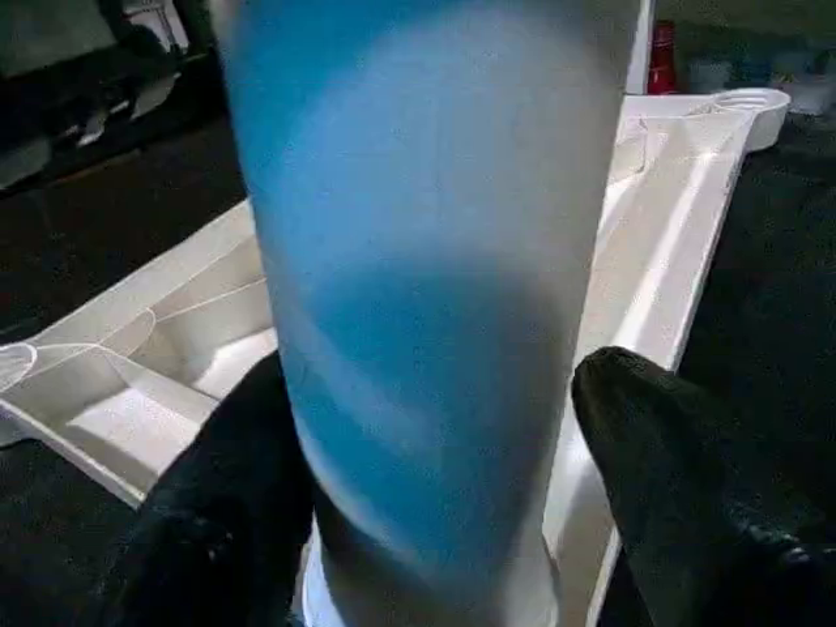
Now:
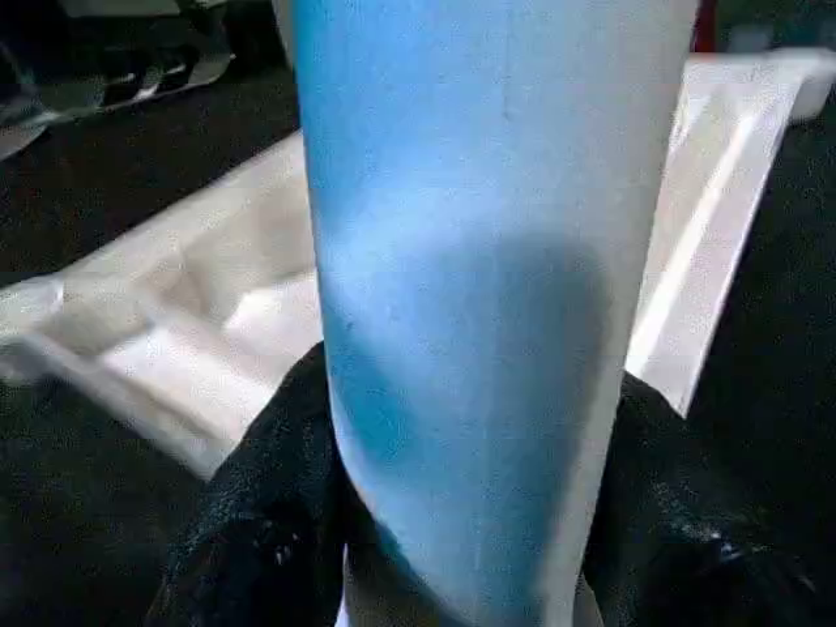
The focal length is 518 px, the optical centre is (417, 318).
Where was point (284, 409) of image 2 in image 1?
on the gripper
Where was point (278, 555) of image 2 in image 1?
on the gripper
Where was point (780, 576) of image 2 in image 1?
on the gripper
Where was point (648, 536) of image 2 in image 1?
on the gripper
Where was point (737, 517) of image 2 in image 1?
on the gripper
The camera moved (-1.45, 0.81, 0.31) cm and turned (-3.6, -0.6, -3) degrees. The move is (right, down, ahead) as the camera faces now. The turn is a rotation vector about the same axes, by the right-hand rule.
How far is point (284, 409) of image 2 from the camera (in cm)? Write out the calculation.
Same point in image 1: it moves with the camera, so can't triangulate
Depth by eye ≈ 7.8 cm
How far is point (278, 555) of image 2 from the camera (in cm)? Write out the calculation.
Same point in image 1: it moves with the camera, so can't triangulate
Depth by eye ≈ 5.9 cm
